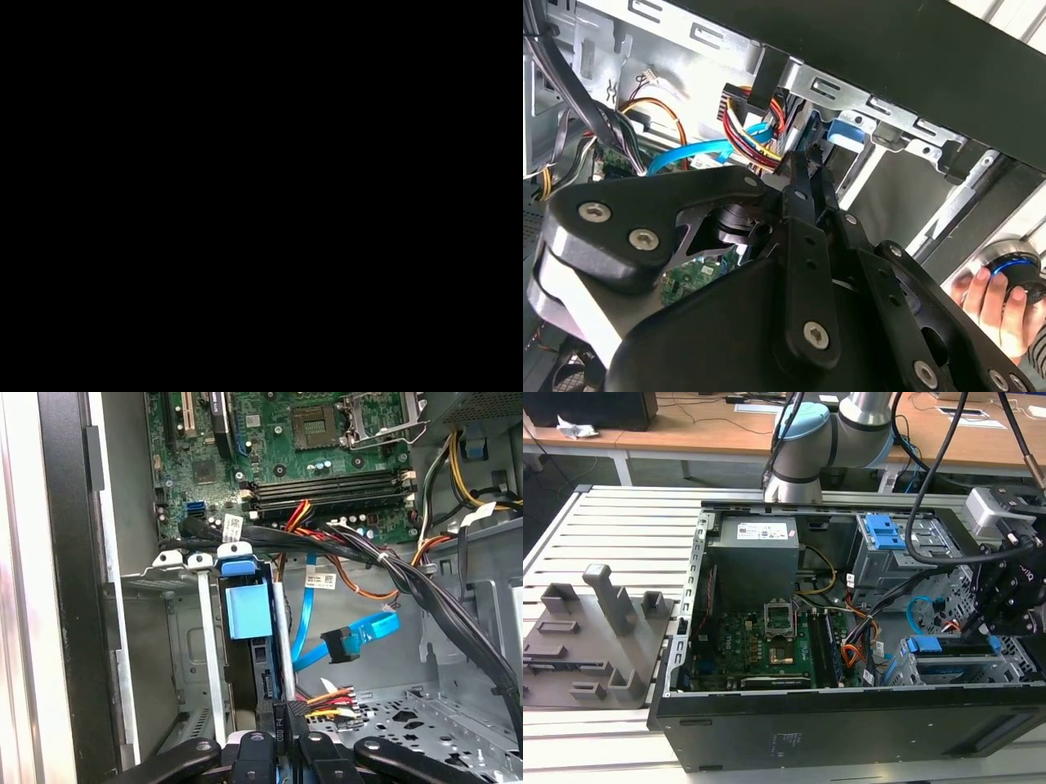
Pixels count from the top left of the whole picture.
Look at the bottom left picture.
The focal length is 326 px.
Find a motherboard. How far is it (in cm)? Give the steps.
Position in the image: (311, 441)
Opposite edges: (152, 467), (408, 467)
Size in the image = 408 - 152 = 256 px
Actual size ~ 24.1 cm
Distance = focal length * actual size / size in the image = 326 * 24.1 / 256 = 30.7 cm
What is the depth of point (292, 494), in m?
0.30
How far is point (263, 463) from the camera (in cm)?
30.9
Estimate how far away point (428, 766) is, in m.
0.10
